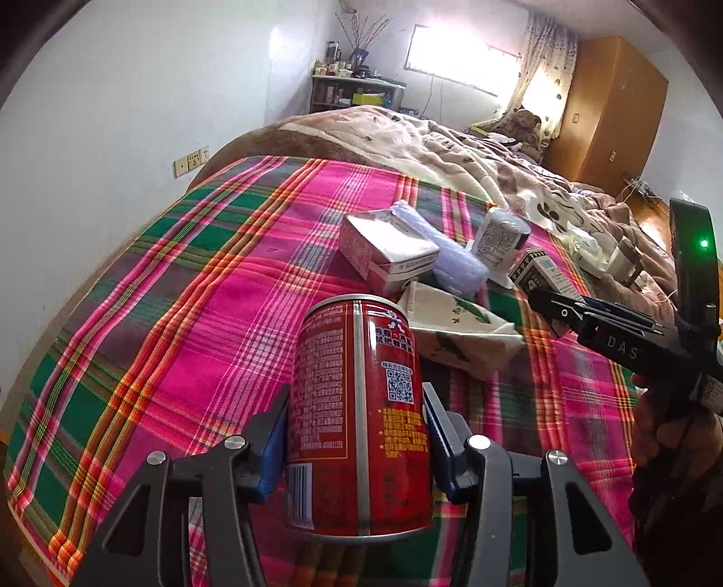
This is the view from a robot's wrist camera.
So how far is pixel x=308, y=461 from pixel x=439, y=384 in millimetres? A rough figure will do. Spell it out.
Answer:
One hundred fourteen millimetres
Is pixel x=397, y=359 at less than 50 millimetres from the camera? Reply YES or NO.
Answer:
NO
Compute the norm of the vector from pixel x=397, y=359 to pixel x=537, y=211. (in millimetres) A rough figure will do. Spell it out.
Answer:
Seven hundred sixty-two millimetres
